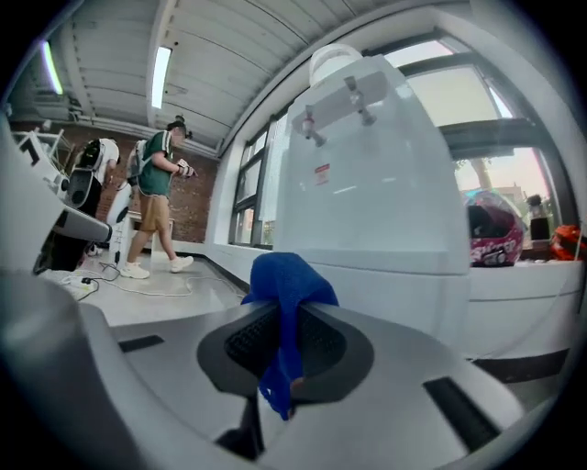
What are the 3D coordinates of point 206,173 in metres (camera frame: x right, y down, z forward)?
(-2.196, -1.532, 3.051)

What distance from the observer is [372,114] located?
0.574 feet

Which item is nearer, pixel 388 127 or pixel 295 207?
pixel 388 127

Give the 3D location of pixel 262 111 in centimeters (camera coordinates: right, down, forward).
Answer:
(-50.9, -206.3, 188.2)

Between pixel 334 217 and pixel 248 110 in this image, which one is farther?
pixel 248 110

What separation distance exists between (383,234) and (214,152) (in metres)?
3.966

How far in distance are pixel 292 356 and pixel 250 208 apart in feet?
7.268

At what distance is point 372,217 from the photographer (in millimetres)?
175

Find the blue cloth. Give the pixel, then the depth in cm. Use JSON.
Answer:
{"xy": [286, 302], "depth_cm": 10.1}

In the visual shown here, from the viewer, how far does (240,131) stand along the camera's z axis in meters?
2.349

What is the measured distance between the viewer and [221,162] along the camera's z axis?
2991 millimetres

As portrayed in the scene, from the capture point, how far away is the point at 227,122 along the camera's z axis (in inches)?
93.01

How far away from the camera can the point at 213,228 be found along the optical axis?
240.8 centimetres

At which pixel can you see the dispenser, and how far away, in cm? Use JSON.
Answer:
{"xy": [376, 193], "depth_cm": 17.5}

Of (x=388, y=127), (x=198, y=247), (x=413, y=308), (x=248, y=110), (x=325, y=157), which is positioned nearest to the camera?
(x=413, y=308)

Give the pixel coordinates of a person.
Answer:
(155, 202)

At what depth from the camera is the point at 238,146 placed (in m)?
2.533

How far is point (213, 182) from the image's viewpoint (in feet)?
10.385

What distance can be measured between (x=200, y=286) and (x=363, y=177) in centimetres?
141.6

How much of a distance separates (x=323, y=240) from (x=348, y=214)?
0.193 ft
